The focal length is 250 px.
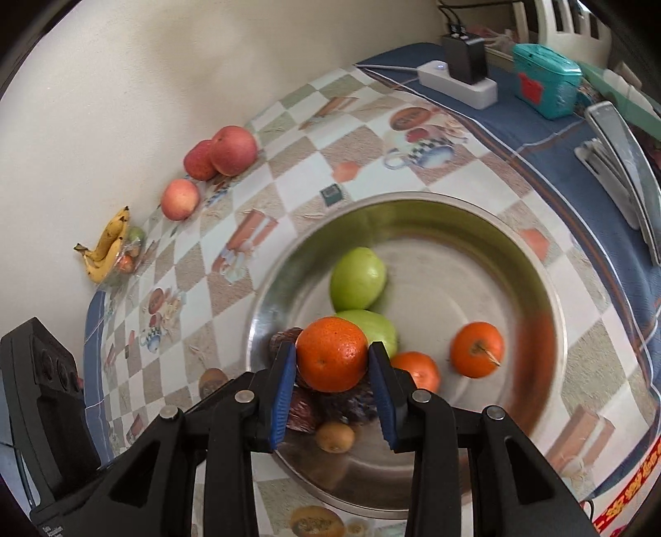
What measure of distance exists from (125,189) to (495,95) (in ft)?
2.270

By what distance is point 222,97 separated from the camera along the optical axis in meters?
0.348

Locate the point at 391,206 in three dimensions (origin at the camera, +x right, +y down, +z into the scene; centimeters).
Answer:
(4.8, -6.0, 18.5)

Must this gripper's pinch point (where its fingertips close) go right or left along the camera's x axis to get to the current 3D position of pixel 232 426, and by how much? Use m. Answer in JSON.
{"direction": "left", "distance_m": 0.029}

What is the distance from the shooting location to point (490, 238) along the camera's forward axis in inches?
5.83

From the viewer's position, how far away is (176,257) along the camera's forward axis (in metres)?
0.334

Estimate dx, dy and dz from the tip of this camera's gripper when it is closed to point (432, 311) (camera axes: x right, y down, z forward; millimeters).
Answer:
(74, -17, 43)

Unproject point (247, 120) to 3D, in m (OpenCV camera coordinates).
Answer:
(-0.160, -0.322, 0.405)

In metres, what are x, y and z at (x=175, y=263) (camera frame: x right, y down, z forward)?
(-0.232, -0.031, 0.331)

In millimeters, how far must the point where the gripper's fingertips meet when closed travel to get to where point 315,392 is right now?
58

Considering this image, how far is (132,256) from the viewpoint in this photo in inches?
16.92

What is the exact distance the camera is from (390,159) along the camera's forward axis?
0.753 ft

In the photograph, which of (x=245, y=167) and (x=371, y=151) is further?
(x=245, y=167)

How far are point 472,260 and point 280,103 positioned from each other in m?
0.421

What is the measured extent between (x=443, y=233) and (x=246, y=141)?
29.3cm

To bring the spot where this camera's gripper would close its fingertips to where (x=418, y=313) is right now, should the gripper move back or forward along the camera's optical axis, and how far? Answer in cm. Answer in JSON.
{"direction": "forward", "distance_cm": 4.8}

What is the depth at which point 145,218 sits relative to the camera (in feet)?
1.572

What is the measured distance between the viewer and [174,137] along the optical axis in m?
0.372

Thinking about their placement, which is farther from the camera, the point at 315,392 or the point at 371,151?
the point at 371,151

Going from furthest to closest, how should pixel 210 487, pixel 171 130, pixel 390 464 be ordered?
pixel 171 130
pixel 390 464
pixel 210 487

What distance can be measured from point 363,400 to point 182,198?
0.381 m

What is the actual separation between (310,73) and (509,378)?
0.544 meters

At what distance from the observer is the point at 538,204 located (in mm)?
153

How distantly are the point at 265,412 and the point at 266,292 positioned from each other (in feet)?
0.450

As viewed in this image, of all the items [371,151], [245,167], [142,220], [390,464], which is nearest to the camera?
[390,464]

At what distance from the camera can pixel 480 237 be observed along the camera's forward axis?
15.5cm

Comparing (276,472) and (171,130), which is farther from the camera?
(171,130)
